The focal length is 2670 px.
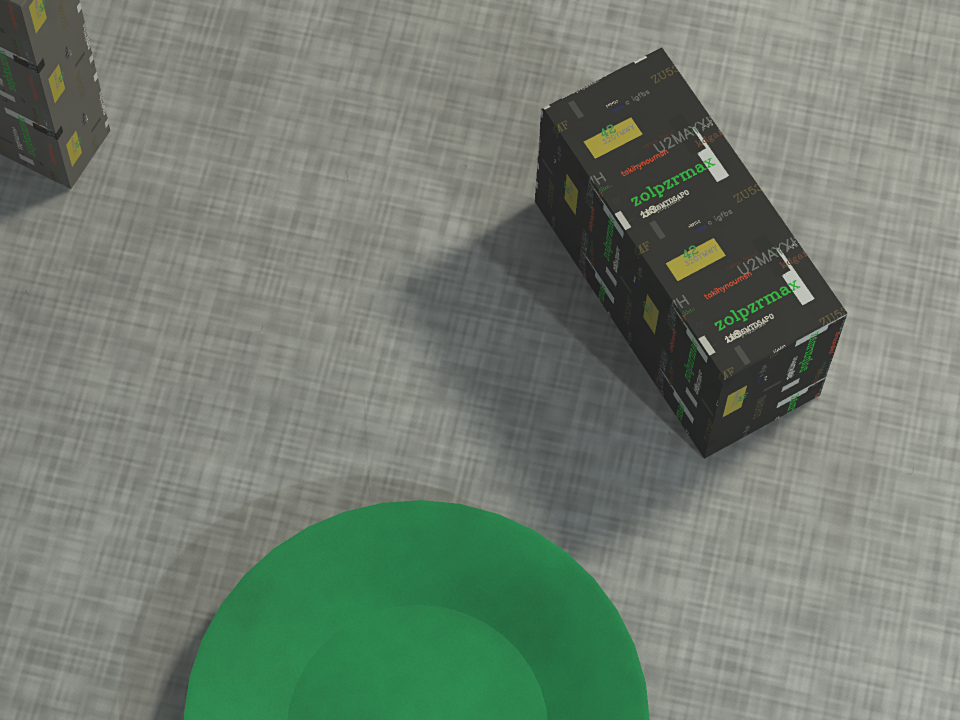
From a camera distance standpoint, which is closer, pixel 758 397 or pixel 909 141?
pixel 758 397

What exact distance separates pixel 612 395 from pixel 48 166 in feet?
0.97

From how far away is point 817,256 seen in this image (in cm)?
129.5

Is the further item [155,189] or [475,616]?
[155,189]

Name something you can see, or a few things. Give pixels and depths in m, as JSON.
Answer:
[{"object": "box", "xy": [685, 252], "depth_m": 1.189}]

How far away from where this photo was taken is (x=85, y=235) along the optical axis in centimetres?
129.4

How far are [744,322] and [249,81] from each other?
0.30 m

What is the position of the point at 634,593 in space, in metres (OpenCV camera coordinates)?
(0.071, 0.107, 1.225)

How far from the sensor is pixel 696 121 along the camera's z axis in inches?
47.88

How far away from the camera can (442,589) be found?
121.7 centimetres

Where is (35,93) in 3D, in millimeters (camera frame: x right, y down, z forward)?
(-203, -122, 1222)

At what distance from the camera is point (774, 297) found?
1.18m

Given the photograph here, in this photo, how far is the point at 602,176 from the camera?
3.950 ft

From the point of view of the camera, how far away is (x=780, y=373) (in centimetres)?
120.2

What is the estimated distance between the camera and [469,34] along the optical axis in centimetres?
134.2

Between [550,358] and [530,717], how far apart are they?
0.584 feet

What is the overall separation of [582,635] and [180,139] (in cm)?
32.4
